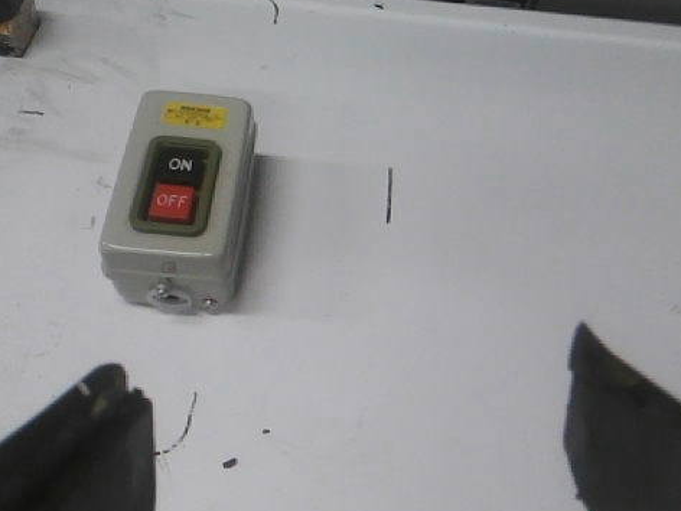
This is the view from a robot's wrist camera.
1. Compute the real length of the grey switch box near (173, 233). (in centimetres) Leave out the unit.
10.6
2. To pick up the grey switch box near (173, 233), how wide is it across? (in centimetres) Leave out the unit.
6.1
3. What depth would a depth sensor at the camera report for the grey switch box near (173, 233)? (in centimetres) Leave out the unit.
30.7
